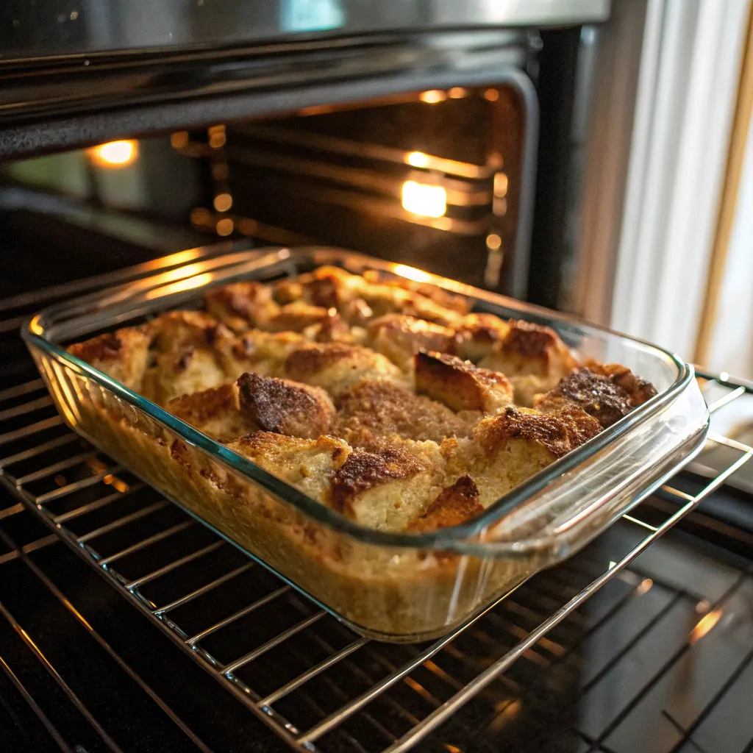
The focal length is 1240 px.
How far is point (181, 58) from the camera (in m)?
0.720
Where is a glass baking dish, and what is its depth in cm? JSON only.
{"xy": [327, 537], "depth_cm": 64.9}
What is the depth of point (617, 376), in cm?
79.9
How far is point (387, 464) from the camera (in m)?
0.699
